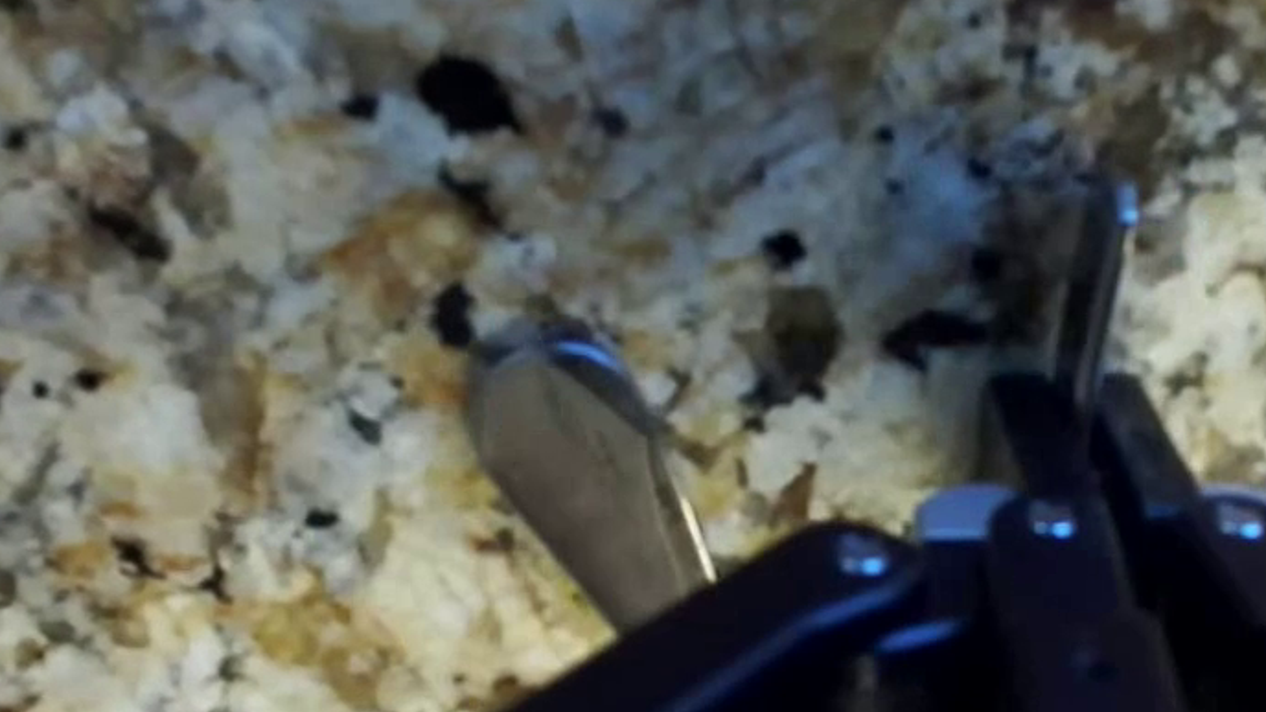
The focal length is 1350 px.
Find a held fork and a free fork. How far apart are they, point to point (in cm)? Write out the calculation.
Held fork: at (1099, 297), depth ≈ 16.0 cm
Free fork: at (580, 471), depth ≈ 16.6 cm
Offset in the image plane ≈ 6.6 cm
Depth offset = 16.6 - 16.0 = 0.6 cm
Distance = √(offset in the image plane² + depth offset²) = √(6.6² + 0.6²) = 6.6 cm
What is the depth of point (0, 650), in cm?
17.3
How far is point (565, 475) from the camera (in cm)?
16.6
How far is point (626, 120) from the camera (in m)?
0.16
